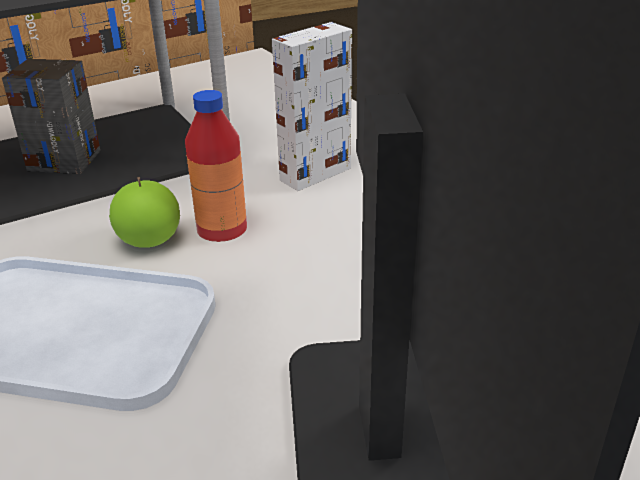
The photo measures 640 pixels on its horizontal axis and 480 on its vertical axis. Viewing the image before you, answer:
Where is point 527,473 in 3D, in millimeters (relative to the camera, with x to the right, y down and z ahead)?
(76, 86, 267)

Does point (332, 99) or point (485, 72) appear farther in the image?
point (332, 99)

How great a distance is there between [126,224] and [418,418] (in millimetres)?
375

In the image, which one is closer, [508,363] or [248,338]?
[508,363]

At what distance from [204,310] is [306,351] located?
11.2 centimetres

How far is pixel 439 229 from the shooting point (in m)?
0.384

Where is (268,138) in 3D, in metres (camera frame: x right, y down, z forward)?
(-0.073, -0.144, 1.037)

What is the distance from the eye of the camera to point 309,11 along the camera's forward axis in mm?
3918

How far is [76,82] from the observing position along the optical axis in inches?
35.95

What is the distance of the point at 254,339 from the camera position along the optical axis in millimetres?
681

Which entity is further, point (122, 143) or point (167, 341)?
point (122, 143)

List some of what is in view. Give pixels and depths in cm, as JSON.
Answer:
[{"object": "bottle", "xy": [215, 170], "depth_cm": 76.9}]

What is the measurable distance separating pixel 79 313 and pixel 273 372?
0.691 feet

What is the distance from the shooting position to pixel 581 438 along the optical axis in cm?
21.6

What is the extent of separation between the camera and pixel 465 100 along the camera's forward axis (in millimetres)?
318

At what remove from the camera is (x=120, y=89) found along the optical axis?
47.25 inches

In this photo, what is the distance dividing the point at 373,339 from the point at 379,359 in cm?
1.9

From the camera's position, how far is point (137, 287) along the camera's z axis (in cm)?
74.6
